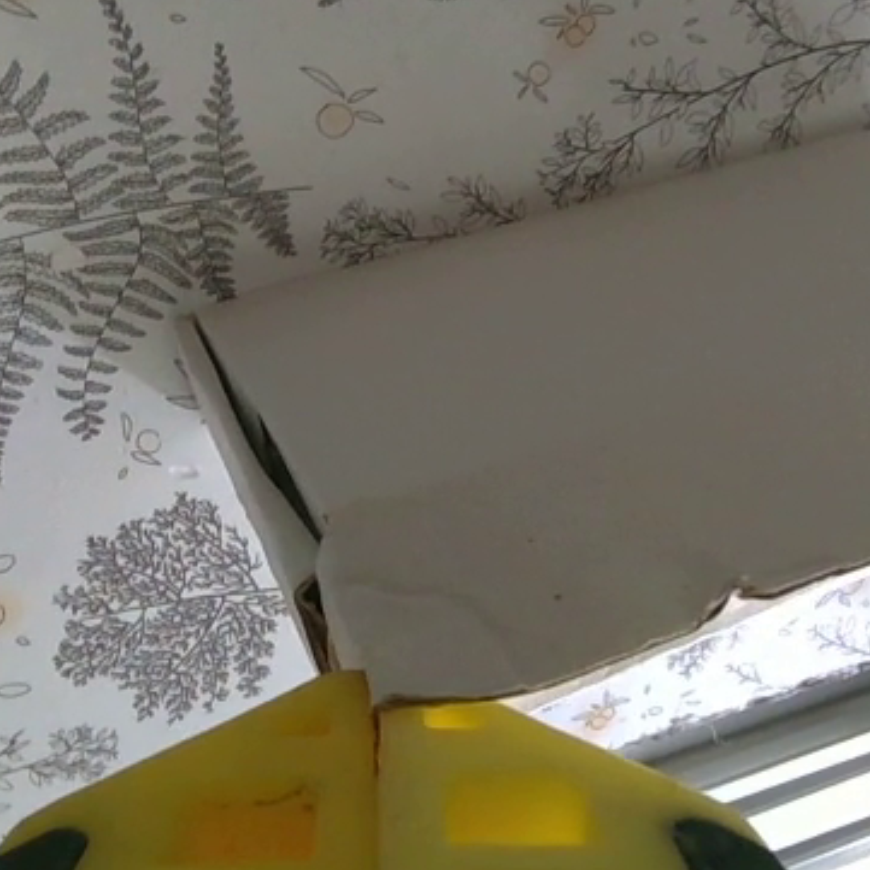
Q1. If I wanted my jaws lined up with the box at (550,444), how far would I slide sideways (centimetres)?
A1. right by 2.3

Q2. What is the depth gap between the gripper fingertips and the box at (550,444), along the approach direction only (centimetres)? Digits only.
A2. 4.0

